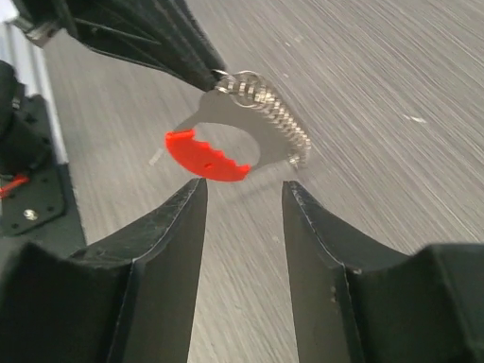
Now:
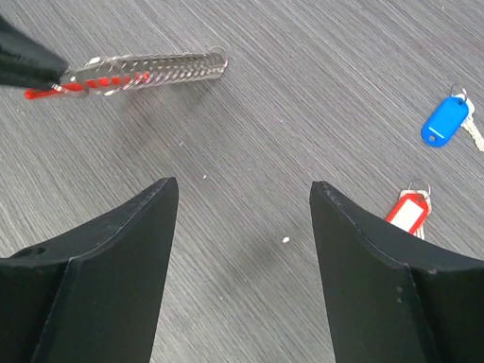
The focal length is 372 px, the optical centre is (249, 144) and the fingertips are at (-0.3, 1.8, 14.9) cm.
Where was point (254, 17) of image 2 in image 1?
[351, 140]
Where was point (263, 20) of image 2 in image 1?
[359, 144]
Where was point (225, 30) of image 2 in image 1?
[325, 148]
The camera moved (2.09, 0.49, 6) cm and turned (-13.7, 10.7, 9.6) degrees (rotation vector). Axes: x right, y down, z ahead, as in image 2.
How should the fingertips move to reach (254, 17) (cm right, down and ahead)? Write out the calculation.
Same point in image 1: (351, 140)
Lens distortion: small, but there's too little parallax to triangulate reliably
Depth by eye ≈ 34.1 cm
Right of the camera = (x - centre x) × depth / focal length = (254 - 249) × 34.1 / 372 = 0.5 cm
Down from the camera = (y - centre y) × depth / focal length = (17 - 144) × 34.1 / 372 = -11.6 cm
From the fingertips = (right, down, depth) - fingertips = (0.5, -11.6, 34.1) - (-0.3, 1.8, 14.9) = (0.8, -13.4, 19.2) cm
Between the fingers? no
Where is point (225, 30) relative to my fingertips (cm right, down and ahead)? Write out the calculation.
Same point in image 1: (325, 148)
Lens distortion: small
Without the rotation = (325, 148) rotated by (13.7, -10.7, -9.6) degrees = (248, 51)
Disparity in x = 248 - 225 = 23 px
Pixels from centre = 248 - 249 = -1 px
Depth = (focal length × move right - pixels from centre × move ahead) / disparity = (372 × 2.09 - (-1) × 6) / 23 = (777.48 - (-6)) / 23 = 783.48 / 23 = 34.1 cm
Right of the camera = (x - centre x) × depth / focal length = (225 - 249) × 34.1 / 372 = -2.2 cm
Down from the camera = (y - centre y) × depth / focal length = (30 - 144) × 34.1 / 372 = -10.5 cm
From the fingertips = (right, down, depth) - fingertips = (-2.2, -10.5, 34.1) - (-0.3, 1.8, 14.9) = (-1.9, -12.3, 19.2) cm
Between the fingers? no
